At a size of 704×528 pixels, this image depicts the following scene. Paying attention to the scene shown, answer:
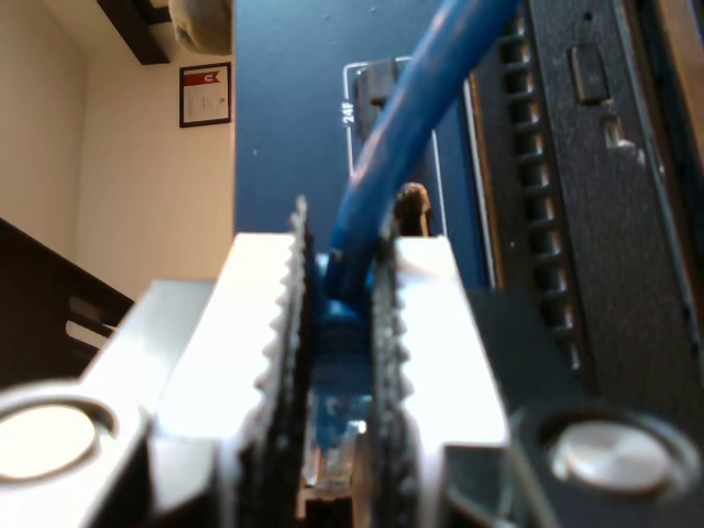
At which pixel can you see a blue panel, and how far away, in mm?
(287,121), 147 mm

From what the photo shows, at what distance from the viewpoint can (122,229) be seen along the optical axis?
13.997 feet

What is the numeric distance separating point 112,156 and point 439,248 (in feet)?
15.464

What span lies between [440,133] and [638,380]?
6.2cm

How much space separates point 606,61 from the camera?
12.8 centimetres

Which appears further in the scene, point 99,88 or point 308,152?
point 99,88

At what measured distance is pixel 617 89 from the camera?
0.414 feet

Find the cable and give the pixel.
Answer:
(411,144)

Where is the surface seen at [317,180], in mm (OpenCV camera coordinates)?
(-9, -17, 141)

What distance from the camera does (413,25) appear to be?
0.152 metres

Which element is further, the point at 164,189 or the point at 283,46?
the point at 164,189

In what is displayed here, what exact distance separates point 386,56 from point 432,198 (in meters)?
0.037

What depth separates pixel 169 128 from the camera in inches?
178.31

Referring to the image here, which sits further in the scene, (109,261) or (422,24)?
(109,261)

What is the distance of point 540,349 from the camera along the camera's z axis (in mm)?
80

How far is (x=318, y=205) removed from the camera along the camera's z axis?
13.8cm

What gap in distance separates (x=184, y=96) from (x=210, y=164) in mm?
596

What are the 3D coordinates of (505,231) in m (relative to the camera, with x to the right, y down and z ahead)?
(0.026, -0.005, 0.121)

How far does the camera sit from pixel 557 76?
12.9 cm
